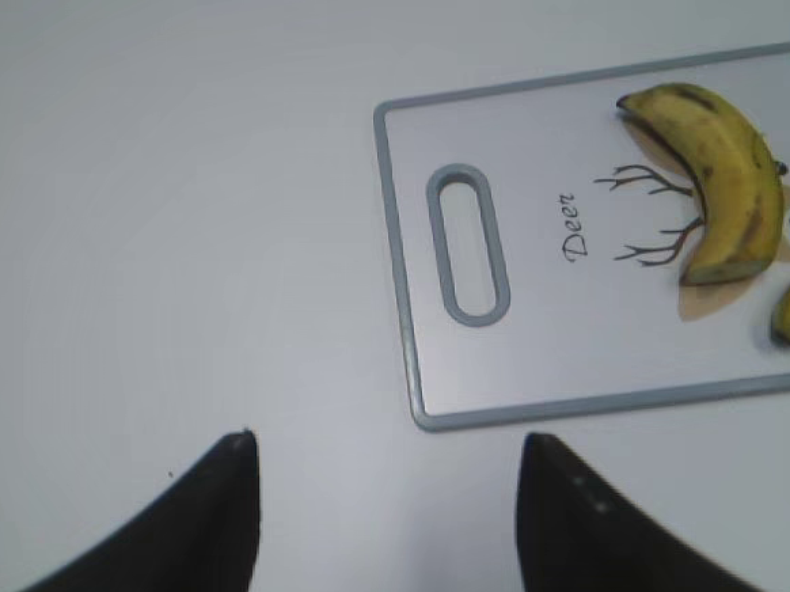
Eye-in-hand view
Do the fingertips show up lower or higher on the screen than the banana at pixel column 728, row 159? lower
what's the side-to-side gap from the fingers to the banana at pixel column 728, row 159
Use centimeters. right: 19.2 cm
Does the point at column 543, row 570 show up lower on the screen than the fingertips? yes
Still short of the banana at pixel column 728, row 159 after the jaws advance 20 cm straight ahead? yes
